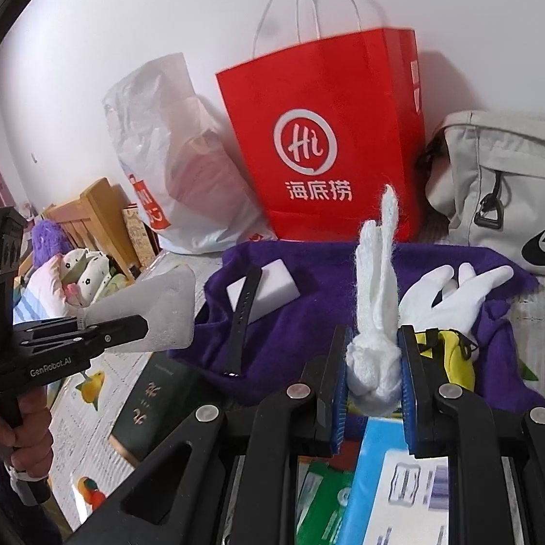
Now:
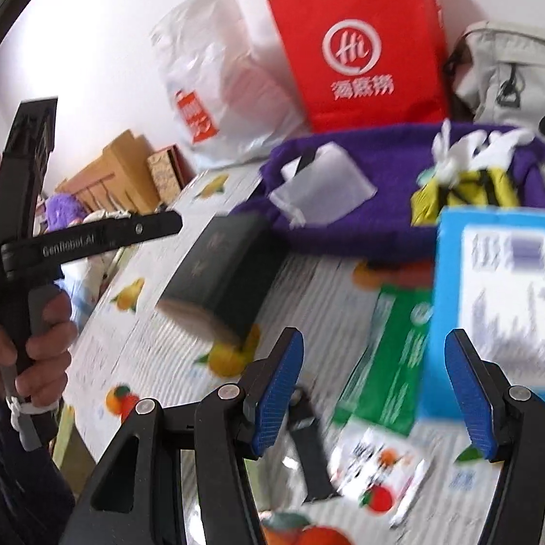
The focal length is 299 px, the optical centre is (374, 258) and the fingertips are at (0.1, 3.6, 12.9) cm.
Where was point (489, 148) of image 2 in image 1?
[454, 294]
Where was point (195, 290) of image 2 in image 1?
[136, 444]
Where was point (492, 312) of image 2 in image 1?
out of view
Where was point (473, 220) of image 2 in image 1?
[396, 445]
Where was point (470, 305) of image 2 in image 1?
[374, 540]
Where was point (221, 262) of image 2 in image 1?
[157, 420]
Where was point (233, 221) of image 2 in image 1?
[168, 369]
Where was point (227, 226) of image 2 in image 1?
[163, 376]
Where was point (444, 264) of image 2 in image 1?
[357, 492]
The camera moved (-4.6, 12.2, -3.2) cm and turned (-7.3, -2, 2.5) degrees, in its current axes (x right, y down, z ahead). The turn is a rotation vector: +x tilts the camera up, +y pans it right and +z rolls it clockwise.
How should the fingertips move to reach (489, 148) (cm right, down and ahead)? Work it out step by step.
Match in image 1: (454, 294)
Lens distortion: too large to triangulate
Estimated depth: about 30.3 cm
Right of the camera: about 12.9 cm
Down from the camera: about -12.4 cm
Offset = (right, down, depth) - fingertips = (12.9, -12.4, 30.3) - (0.1, 3.6, 12.9) = (12.8, -16.0, 17.4) cm
If I closed now, would that point be between the fingertips? no
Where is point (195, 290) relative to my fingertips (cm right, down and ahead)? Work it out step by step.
Match in image 1: (136, 444)
Lens distortion: too large to triangulate
Estimated depth: about 21.8 cm
Right of the camera: about -15.1 cm
Down from the camera: about 2.8 cm
Offset = (right, down, depth) - fingertips = (-15.1, 2.8, 21.8) - (0.1, 3.6, 12.9) = (-15.2, -0.8, 8.9) cm
If I closed now, would that point be between the fingertips? no
